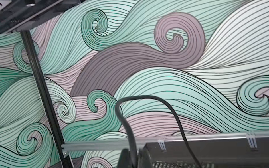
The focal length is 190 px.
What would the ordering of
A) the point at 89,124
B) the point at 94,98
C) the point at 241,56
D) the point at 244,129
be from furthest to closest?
1. the point at 89,124
2. the point at 94,98
3. the point at 244,129
4. the point at 241,56

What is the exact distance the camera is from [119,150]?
86.8 centimetres

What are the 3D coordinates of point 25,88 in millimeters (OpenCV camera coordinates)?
(-496, 17, 897)

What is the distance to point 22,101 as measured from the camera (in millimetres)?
876

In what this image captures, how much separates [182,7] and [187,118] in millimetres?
344

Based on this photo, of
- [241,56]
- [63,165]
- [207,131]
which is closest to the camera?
[241,56]

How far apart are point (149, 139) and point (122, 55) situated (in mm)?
306

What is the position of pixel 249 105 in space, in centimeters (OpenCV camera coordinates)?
(33.3, 5.4, 57.5)

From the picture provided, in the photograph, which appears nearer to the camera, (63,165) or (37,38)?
(37,38)

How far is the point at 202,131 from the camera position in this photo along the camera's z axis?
2.190ft

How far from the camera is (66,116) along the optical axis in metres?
0.949

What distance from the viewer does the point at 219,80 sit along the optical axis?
1.931 feet

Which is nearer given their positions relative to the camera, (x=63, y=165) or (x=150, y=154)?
(x=150, y=154)

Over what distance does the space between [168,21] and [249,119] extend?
1.189 ft

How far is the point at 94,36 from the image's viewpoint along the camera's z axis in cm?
74.6

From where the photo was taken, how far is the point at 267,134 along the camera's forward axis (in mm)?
555

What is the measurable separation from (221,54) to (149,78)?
0.817 feet

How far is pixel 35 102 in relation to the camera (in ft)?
3.053

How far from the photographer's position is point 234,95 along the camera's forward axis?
1.918 ft

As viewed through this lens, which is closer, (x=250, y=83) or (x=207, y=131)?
(x=250, y=83)

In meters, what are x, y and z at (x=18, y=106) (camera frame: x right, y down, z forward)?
(-0.501, 0.084, 0.860)

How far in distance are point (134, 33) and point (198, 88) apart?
27.2 cm

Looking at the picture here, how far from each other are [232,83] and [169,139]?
0.901 ft
